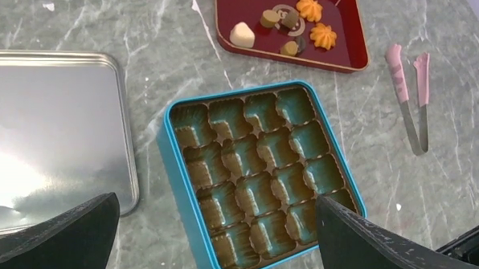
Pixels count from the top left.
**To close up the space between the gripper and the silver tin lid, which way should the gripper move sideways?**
left

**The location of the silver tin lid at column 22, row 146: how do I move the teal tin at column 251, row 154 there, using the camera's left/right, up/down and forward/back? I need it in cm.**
left: 22.7 centimeters, up: 0.7 centimeters, back: 5.3 centimeters

